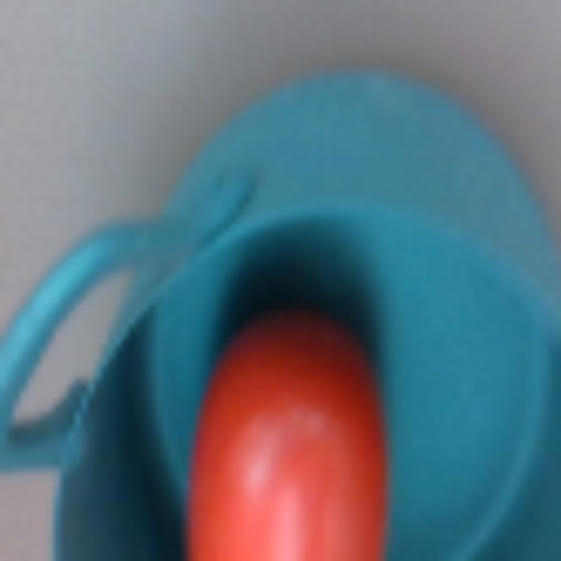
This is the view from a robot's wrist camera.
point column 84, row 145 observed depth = 23.6cm
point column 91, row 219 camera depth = 24.3cm
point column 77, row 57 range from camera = 23.0cm
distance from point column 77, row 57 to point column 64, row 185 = 2.8cm
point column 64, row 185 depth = 24.0cm
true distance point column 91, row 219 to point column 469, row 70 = 11.2cm
